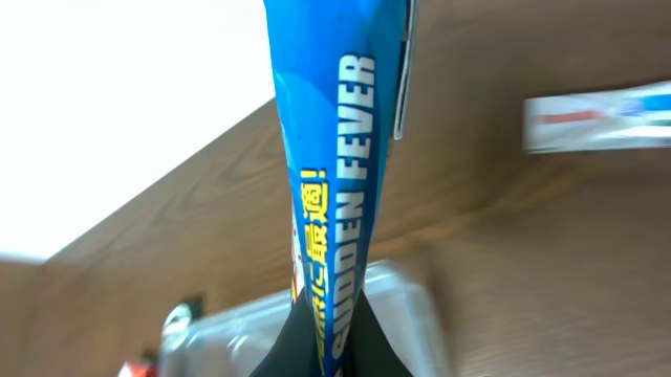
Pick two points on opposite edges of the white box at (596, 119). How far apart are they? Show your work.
Actual span ≈ 5.2 cm
Endpoints: (595, 92), (598, 150)
Span in the image = √((598 − 595)² + (150 − 92)²) = 58 px
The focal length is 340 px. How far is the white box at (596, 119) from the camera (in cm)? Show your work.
Distance from the camera = focal length × actual span / span in the image = 340 × 5.2 / 58 = 30.5 cm
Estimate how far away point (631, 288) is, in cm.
27.3
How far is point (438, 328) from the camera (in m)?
0.34
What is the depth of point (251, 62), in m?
0.52
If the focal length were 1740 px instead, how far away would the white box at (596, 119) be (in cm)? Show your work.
Distance from the camera = focal length × actual span / span in the image = 1740 × 5.2 / 58 = 156.0 cm
